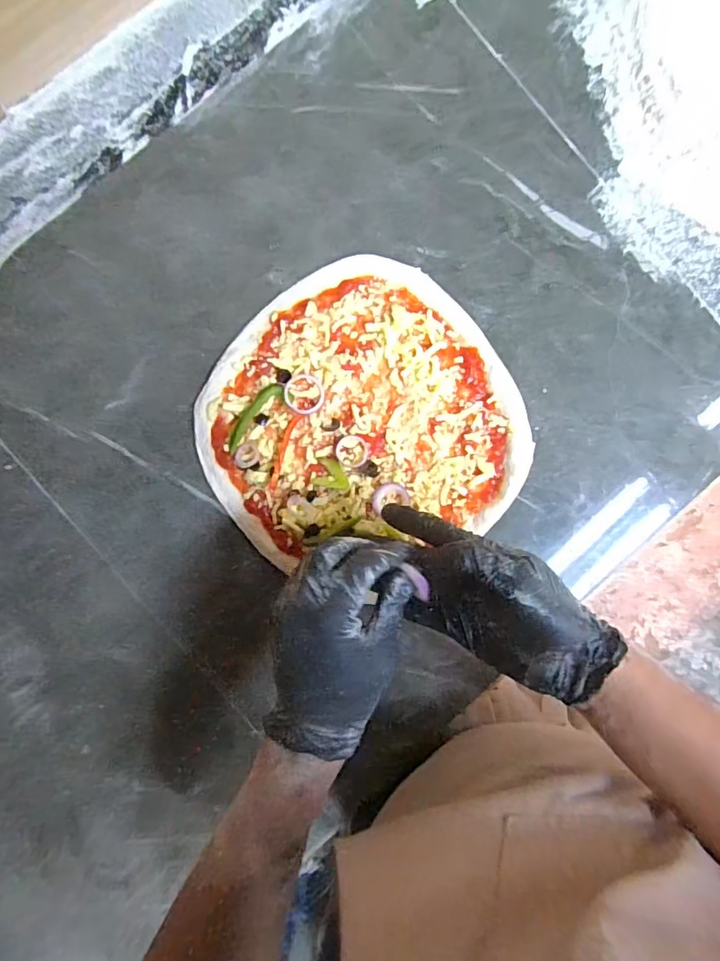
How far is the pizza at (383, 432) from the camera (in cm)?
46.8
